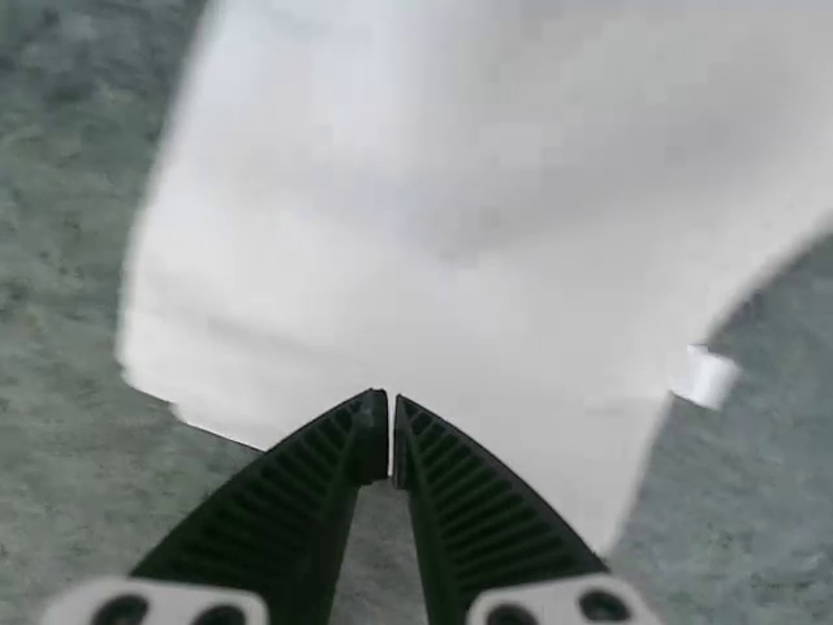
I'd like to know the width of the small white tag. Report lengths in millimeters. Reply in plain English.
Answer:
Probably around 16 mm.
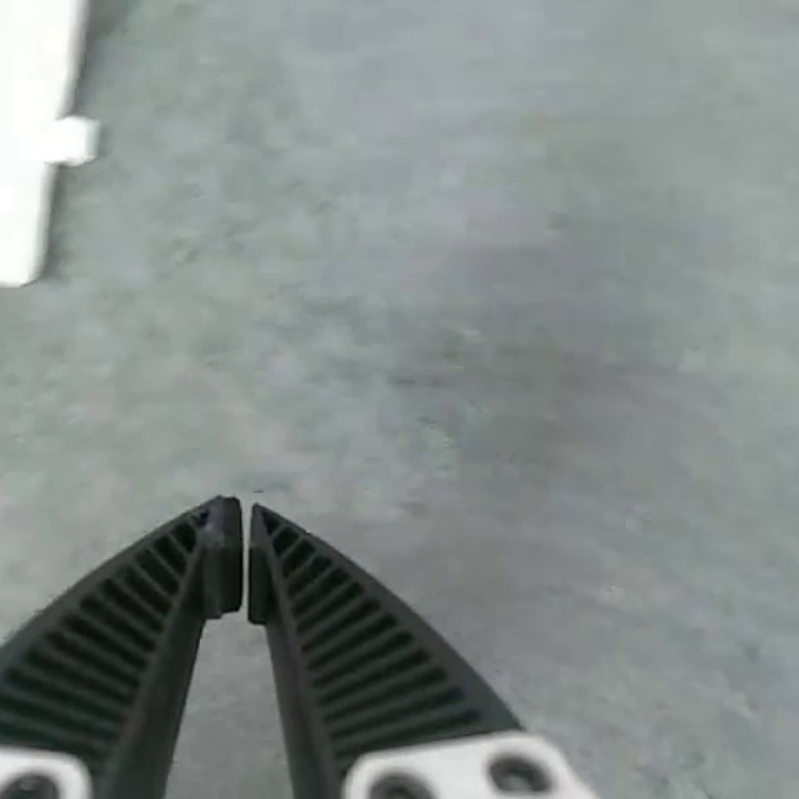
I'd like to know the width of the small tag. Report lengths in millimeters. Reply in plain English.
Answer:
Probably around 19 mm.
